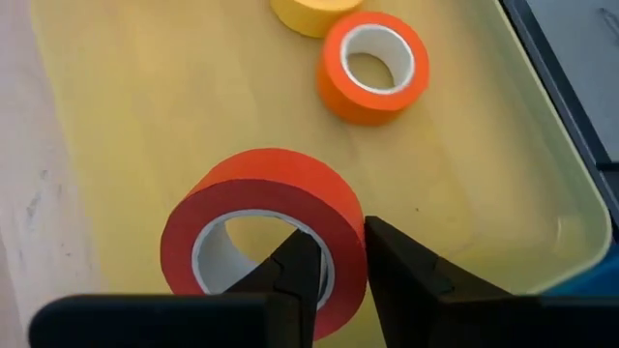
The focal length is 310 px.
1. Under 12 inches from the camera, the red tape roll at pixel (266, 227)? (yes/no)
Yes
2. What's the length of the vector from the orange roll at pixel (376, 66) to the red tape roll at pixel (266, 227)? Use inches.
Roughly 4.9 inches
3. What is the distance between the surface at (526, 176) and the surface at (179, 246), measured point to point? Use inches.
Roughly 8.2 inches
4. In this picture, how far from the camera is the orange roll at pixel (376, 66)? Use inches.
Roughly 7.9 inches
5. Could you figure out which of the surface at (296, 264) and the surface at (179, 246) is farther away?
The surface at (179, 246)
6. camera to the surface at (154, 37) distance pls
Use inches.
Roughly 7.2 inches
